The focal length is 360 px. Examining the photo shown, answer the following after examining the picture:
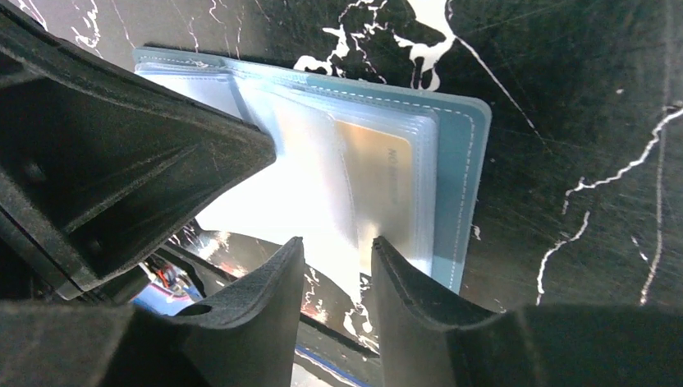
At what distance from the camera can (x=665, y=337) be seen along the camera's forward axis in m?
0.03

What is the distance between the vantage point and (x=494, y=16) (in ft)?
0.27

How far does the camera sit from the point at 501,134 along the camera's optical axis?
0.332 feet

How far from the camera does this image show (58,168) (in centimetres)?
10.1

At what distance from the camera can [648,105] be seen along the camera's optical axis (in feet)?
0.26

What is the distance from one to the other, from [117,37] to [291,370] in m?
0.17

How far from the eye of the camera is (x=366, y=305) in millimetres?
216

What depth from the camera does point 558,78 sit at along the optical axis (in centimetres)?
8.5

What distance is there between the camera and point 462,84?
0.10m

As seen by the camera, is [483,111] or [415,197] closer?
[483,111]

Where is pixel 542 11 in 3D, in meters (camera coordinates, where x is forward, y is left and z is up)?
(0.078, -0.044, 0.040)

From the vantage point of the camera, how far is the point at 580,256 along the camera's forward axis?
0.373ft

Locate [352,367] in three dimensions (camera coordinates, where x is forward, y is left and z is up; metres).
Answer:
(0.315, -0.010, -0.155)

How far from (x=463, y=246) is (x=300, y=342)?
0.848 ft

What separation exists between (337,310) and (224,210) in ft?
0.34

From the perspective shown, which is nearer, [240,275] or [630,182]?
[630,182]

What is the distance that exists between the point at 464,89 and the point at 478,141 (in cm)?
1.7

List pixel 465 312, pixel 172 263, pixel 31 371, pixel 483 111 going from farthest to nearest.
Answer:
pixel 172 263, pixel 483 111, pixel 465 312, pixel 31 371

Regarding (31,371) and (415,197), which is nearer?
(31,371)

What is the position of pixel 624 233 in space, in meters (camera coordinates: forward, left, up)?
(0.101, -0.081, -0.012)

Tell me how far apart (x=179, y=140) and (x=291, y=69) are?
0.05 m

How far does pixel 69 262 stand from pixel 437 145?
11.6cm

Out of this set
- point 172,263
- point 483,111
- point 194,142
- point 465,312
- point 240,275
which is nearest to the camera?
point 465,312
